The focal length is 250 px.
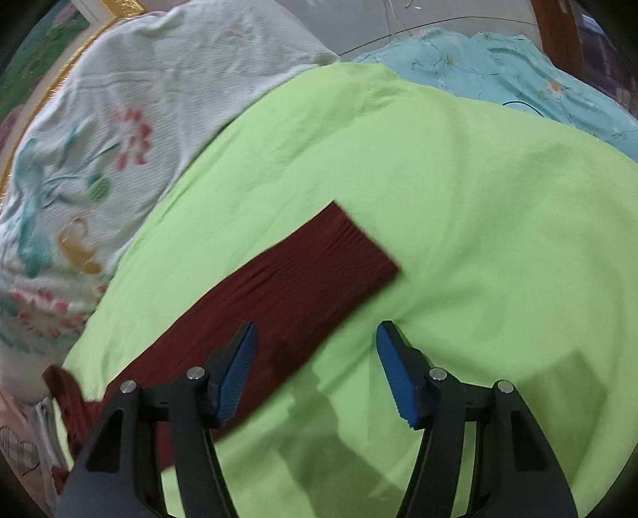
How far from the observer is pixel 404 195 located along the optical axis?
15.7cm

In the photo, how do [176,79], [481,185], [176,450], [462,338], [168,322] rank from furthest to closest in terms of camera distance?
1. [176,79]
2. [168,322]
3. [481,185]
4. [462,338]
5. [176,450]

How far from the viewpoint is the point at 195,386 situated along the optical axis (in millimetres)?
68

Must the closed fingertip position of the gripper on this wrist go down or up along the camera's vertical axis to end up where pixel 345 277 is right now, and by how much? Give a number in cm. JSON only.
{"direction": "up", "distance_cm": 2.8}

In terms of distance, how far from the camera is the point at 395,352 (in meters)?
0.090

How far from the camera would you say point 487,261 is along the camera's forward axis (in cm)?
11.3

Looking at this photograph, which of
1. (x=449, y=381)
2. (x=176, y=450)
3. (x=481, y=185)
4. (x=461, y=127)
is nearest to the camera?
(x=176, y=450)

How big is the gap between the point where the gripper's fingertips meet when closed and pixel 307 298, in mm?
28

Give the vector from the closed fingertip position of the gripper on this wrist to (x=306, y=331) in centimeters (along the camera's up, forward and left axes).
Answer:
(-0.4, 1.2, 0.7)

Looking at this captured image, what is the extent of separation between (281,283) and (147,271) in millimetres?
226

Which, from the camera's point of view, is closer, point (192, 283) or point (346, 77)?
point (192, 283)

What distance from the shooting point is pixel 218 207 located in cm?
25.5

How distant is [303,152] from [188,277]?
6.88 inches

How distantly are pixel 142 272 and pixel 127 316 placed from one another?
6.6cm

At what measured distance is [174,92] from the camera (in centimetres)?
26.9

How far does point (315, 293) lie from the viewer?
151mm

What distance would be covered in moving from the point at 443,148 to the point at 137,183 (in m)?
0.419

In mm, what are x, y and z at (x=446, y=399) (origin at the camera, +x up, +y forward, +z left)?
(-43, 61, -41)

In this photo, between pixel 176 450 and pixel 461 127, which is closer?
pixel 176 450

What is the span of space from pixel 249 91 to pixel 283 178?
0.222m

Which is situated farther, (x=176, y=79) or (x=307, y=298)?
(x=176, y=79)

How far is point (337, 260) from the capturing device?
15.7cm

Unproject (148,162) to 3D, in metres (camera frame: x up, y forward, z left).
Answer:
(0.161, 0.301, 0.269)

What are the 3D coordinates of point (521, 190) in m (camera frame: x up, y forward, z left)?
(0.050, 0.118, -0.139)

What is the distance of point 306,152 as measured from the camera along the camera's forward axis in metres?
0.236

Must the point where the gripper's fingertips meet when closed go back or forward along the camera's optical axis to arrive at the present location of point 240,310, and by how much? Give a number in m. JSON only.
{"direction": "forward", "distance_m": 0.044}

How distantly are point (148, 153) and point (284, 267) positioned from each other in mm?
327
